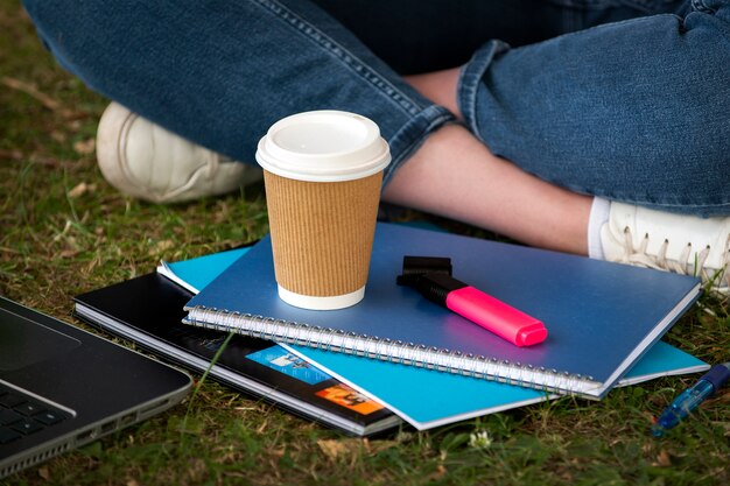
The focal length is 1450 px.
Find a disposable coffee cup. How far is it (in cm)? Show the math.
Pixel: (322, 204)
Edges: (320, 309), (324, 111)
Size in pixels = √((324 − 320)² + (309 − 111)²) = 198 px
Real size ≈ 13.2 cm
Depth = focal length × real size ÷ size in pixels = 1450 × 13.2 ÷ 198 = 96.7 cm
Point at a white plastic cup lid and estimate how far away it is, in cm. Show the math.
Pixel: (323, 147)
Edges: (258, 147), (387, 147)
Size in pixels = 387 − 258 = 129 px
Real size ≈ 8.5 cm
Depth = focal length × real size ÷ size in pixels = 1450 × 8.5 ÷ 129 = 95.5 cm
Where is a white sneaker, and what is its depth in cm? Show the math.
Pixel: (162, 161)
Edges: (97, 140), (260, 178)
Size in pixels = √((260 − 97)² + (178 − 140)²) = 167 px
Real size ≈ 14.6 cm
Depth = focal length × real size ÷ size in pixels = 1450 × 14.6 ÷ 167 = 126.8 cm
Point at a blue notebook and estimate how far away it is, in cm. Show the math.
Pixel: (419, 379)
Edges: (162, 272), (703, 370)
Size in pixels = √((703 − 162)² + (370 − 272)²) = 550 px
Real size ≈ 36.3 cm
Depth = focal length × real size ÷ size in pixels = 1450 × 36.3 ÷ 550 = 95.7 cm
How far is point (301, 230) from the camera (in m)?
0.97
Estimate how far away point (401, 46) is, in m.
1.31
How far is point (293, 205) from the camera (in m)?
0.96
